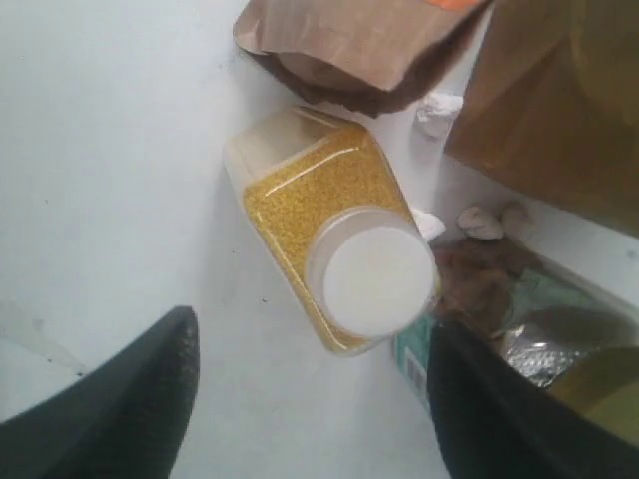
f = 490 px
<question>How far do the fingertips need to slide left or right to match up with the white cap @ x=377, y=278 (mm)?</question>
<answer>The side offset from the fingertips to the white cap @ x=377, y=278 works out to 19 mm right.</answer>
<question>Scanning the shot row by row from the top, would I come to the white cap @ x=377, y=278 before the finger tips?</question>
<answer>Yes.</answer>
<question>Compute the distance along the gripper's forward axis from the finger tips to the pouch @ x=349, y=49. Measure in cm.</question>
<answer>Looking down the gripper's axis, the fingertips are behind the pouch @ x=349, y=49 by 5.9 cm.</answer>
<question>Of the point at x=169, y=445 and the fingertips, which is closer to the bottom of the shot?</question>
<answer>The point at x=169, y=445 is closer to the bottom edge than the fingertips.</answer>
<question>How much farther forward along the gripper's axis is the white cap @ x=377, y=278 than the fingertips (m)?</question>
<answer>The forward distance from the fingertips along the gripper's pointing direction to the white cap @ x=377, y=278 is 0.032 m.</answer>
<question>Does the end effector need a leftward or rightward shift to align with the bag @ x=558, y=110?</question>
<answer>Compared with the jaws, the bag @ x=558, y=110 is off to the right.</answer>
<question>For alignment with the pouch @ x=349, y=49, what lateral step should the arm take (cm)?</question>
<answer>I need to move sideways to line up with the pouch @ x=349, y=49, and the move is 1.1 cm right.</answer>
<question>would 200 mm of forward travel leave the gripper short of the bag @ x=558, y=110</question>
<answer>no</answer>
